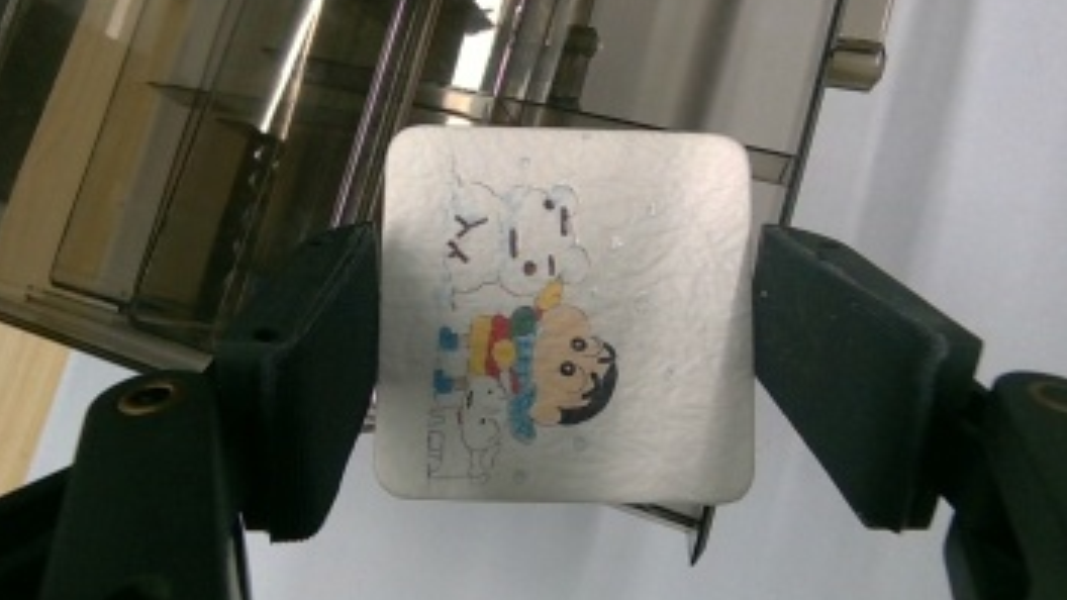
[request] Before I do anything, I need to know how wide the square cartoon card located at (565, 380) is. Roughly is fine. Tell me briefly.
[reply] The breadth of the square cartoon card located at (565, 380) is about 6 cm.
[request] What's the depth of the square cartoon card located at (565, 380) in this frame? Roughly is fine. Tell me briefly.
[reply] The depth of the square cartoon card located at (565, 380) is 10 cm.
